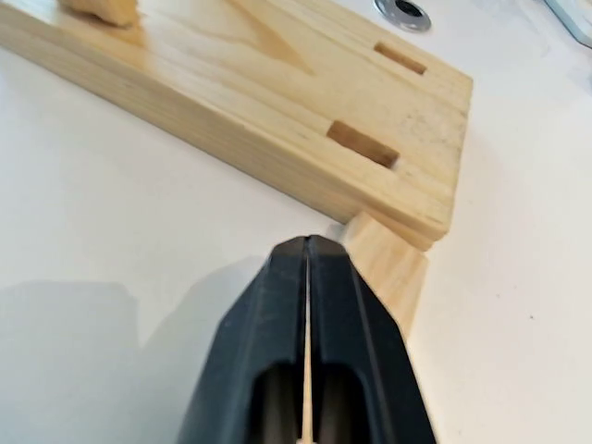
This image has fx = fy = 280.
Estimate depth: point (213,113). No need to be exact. Approx. 12 centimetres.
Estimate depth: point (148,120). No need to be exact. Approx. 14 centimetres.
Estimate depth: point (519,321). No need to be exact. Approx. 14 centimetres.
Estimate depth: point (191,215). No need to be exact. Approx. 12 centimetres.
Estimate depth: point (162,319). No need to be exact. Approx. 10 centimetres.
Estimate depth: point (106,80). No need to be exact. Approx. 13 centimetres.
